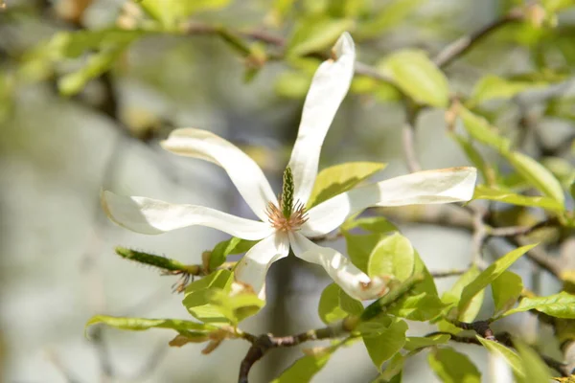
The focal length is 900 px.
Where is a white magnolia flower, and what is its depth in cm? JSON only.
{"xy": [298, 185], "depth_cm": 28.7}
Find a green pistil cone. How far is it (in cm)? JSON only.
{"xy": [287, 192], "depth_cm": 27.0}
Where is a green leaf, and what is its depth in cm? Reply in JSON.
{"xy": [149, 324], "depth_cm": 26.6}
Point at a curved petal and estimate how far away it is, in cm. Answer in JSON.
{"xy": [393, 196], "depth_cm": 26.8}
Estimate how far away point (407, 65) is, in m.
0.385
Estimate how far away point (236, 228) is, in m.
0.270
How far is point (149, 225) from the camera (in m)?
0.259
